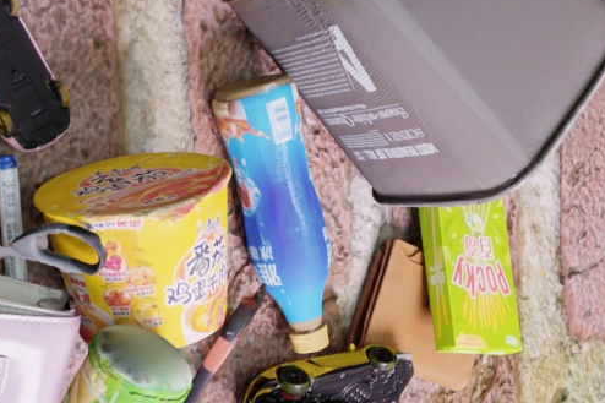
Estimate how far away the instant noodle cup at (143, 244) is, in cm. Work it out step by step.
Edges: (32, 201), (229, 201)
Physical size ≈ 13.9 cm
Size in pixels = 229 − 32 = 197 px
Focal length ≈ 1120 px
Depth = focal length × physical size / size in pixels = 1120 × 13.9 / 197 = 79.0 cm
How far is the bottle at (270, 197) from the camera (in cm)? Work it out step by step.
Edges: (248, 80), (317, 352)
Physical size ≈ 21.9 cm
Size in pixels = √((317 − 248)² + (352 − 80)²) = 281 px
Depth = focal length × physical size / size in pixels = 1120 × 21.9 / 281 = 87.3 cm
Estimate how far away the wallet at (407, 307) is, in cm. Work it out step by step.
Edges: (356, 313), (476, 358)
Physical size ≈ 11.2 cm
Size in pixels = √((476 − 356)² + (358 − 313)²) = 128 px
Depth = focal length × physical size / size in pixels = 1120 × 11.2 / 128 = 98.0 cm
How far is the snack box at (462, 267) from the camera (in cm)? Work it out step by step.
Edges: (460, 205), (479, 354)
Physical size ≈ 12.9 cm
Size in pixels = √((479 − 460)² + (354 − 205)²) = 150 px
Depth = focal length × physical size / size in pixels = 1120 × 12.9 / 150 = 96.3 cm
